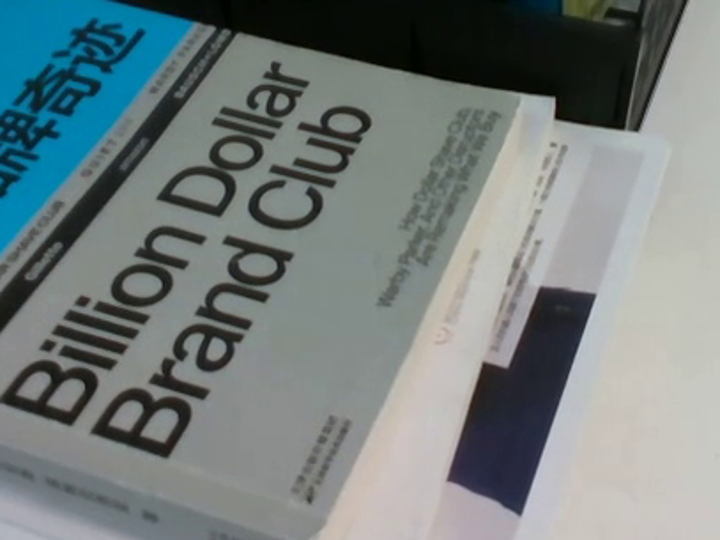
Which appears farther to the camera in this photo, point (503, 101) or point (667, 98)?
point (667, 98)

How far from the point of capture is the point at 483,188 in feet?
1.10

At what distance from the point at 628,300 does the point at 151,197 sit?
0.603ft

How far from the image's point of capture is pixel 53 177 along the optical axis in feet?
1.14

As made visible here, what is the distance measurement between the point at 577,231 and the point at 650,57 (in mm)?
103

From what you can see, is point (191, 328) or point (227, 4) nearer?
point (191, 328)

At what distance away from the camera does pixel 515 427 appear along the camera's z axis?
0.32 metres

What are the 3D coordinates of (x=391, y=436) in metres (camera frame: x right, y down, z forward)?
(0.009, 0.046, 0.299)

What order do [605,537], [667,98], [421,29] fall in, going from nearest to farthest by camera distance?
[605,537]
[421,29]
[667,98]

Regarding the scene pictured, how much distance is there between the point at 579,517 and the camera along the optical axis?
0.35 meters

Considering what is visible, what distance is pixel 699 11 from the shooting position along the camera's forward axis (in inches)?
20.48

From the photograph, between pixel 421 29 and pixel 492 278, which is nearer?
pixel 492 278

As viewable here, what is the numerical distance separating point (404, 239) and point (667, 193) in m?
0.17

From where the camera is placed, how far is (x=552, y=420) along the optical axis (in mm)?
319

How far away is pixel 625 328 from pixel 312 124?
141 millimetres

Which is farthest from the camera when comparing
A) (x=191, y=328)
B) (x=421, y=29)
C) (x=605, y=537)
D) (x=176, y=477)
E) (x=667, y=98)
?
(x=667, y=98)

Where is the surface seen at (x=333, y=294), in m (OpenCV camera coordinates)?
(-0.008, 0.007, 0.310)

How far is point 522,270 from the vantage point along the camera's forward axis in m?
0.36

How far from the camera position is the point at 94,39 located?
0.39 meters

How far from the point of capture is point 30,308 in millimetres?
312

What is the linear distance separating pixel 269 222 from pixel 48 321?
0.07 meters

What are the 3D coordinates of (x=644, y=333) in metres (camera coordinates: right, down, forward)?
(0.106, 0.024, 0.395)

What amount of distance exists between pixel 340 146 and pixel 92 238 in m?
0.08
